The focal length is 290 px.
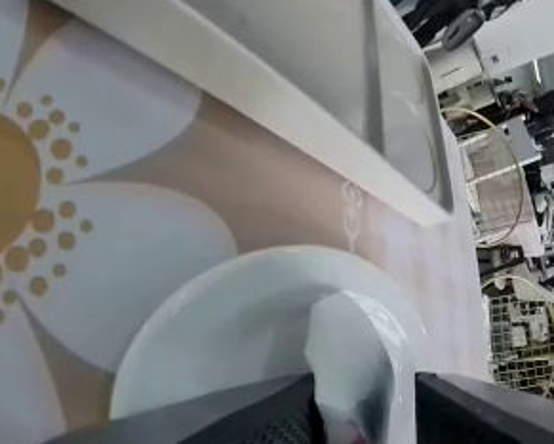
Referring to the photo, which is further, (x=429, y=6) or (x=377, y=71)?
(x=429, y=6)

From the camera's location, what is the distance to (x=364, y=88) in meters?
0.180

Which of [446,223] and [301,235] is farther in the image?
[446,223]

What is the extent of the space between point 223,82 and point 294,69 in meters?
0.051

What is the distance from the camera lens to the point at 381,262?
0.555 feet

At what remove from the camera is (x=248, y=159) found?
0.415 feet

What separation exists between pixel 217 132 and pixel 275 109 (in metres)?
0.025

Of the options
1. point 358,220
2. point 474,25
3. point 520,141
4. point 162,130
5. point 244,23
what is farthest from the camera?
point 474,25

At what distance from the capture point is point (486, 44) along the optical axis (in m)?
2.298

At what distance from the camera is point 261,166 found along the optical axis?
5.12 inches

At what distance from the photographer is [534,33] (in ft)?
6.679

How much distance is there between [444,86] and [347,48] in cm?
315.2

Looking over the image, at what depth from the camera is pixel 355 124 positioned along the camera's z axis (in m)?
0.162

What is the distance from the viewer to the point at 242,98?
0.372 feet

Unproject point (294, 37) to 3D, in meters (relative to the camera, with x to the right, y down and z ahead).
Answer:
(0.005, -0.102, 0.148)

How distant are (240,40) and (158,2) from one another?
0.038 metres

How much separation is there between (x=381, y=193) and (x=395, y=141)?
0.148 feet

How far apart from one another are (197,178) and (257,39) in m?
0.075

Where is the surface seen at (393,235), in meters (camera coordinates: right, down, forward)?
(0.079, 0.009, 0.185)

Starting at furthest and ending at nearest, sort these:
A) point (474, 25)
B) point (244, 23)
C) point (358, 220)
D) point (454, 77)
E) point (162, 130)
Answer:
point (454, 77) > point (474, 25) > point (358, 220) > point (244, 23) > point (162, 130)

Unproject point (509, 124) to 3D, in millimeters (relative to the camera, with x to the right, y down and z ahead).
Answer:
(1197, -557, 1172)

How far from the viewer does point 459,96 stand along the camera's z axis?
8.734ft
